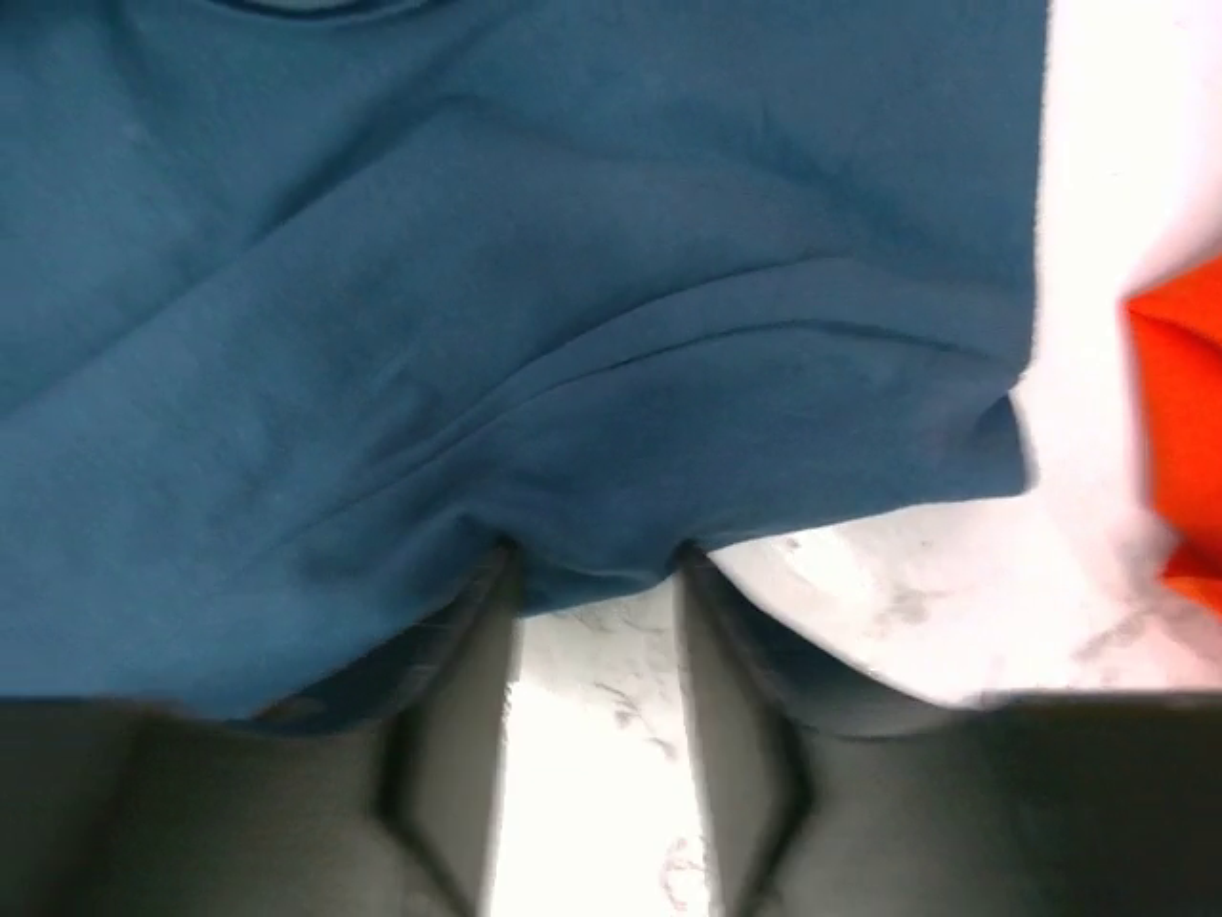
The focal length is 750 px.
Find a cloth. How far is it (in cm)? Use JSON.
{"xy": [1177, 316], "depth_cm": 14.1}
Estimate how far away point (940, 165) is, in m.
0.141
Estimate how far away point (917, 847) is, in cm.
4.3
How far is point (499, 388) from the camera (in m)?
0.147
